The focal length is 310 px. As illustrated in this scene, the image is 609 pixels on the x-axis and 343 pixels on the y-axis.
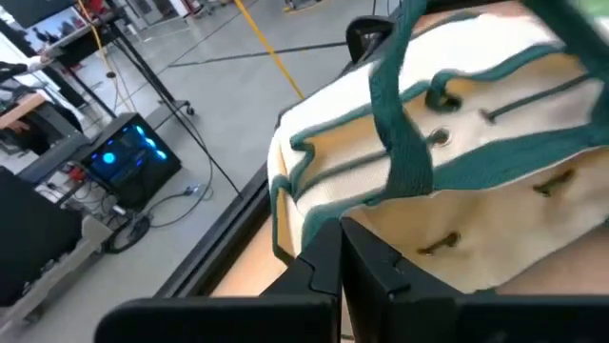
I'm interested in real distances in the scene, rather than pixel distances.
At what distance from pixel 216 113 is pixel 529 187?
102.35 inches

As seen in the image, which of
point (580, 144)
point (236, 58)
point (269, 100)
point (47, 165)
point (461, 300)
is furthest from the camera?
point (236, 58)

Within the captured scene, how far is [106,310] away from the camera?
148.0 centimetres

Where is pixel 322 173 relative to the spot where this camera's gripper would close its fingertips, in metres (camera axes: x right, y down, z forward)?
(-0.003, -0.019, 0.034)

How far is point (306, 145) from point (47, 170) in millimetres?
2275

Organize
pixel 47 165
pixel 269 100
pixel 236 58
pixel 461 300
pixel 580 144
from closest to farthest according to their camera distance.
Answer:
pixel 461 300, pixel 580 144, pixel 47 165, pixel 269 100, pixel 236 58

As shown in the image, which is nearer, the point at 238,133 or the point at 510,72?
the point at 510,72

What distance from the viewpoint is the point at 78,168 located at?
5.982ft

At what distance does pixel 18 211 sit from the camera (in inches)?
62.50

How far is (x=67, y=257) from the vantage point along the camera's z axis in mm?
1699

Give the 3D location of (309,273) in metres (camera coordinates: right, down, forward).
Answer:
(0.001, 0.021, 0.066)

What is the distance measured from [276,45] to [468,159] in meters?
3.312

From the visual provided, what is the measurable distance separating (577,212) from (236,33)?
4545 millimetres

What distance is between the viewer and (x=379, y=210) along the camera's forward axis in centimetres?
12.4

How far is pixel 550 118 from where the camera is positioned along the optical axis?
0.136 m

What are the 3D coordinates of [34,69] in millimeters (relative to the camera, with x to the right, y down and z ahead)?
(-1889, -730, 2115)

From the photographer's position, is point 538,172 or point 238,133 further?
point 238,133

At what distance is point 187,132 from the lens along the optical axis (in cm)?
255.9

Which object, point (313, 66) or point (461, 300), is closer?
point (461, 300)

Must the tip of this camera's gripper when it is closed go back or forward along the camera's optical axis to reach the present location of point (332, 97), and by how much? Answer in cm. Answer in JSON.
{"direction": "forward", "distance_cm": 5.2}

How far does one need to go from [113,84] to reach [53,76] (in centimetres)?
44.4

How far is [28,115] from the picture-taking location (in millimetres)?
1915

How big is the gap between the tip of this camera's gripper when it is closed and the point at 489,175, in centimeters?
7.3

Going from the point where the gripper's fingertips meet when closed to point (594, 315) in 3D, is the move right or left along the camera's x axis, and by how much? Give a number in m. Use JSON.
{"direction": "right", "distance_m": 0.023}

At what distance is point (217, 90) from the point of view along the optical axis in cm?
292.6

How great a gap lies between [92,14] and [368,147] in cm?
288.0

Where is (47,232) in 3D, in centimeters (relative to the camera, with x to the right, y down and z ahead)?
(-144.1, 31.9, 168.8)
